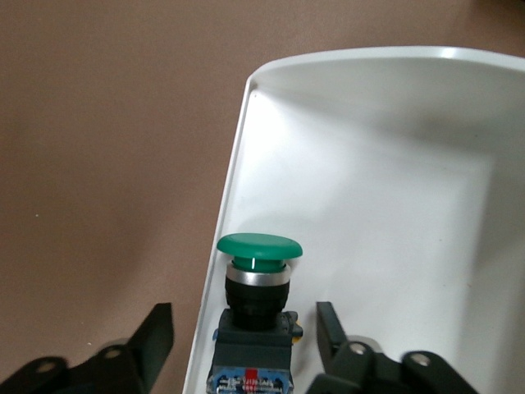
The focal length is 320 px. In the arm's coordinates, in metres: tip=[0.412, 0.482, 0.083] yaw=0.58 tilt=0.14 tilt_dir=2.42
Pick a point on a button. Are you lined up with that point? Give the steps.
Button: at (256, 316)
Spot straight below the gripper: (243, 313)
Error right in the image ≈ 0.007 m
Error up in the image ≈ 0.005 m
Image right, in the arm's axes = (cos(yaw), sin(yaw)) = (cos(0.58), sin(0.58)) = (0.836, 0.548)
Image up, in the arm's axes = (-sin(yaw), cos(yaw)) = (-0.548, 0.836)
Move = error right * image right + error up * image up = 0.007 * (0.836, 0.548) + 0.005 * (-0.548, 0.836) = (0.003, 0.008) m
Goal = tip + move = (0.412, 0.482) + (0.003, 0.008) = (0.415, 0.490) m
Distance to move = sqrt(0.003^2 + 0.008^2) = 0.009 m
Lined up (within 0.02 m)? 0.009 < 0.02, so yes
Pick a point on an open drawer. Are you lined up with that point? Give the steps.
Open drawer: at (394, 190)
Spot straight below the gripper: (243, 313)
Error right in the image ≈ 0.090 m
Error up in the image ≈ 0.064 m
Image right, in the arm's axes = (cos(yaw), sin(yaw)) = (cos(0.58), sin(0.58)) = (0.836, 0.548)
Image up, in the arm's axes = (-sin(yaw), cos(yaw)) = (-0.548, 0.836)
Move = error right * image right + error up * image up = 0.090 * (0.836, 0.548) + 0.064 * (-0.548, 0.836) = (0.040, 0.103) m
Goal = tip + move = (0.412, 0.482) + (0.040, 0.103) = (0.452, 0.585) m
Distance to move = sqrt(0.040^2 + 0.103^2) = 0.110 m
Lined up (within 0.02 m)? 0.110 >= 0.02, so no
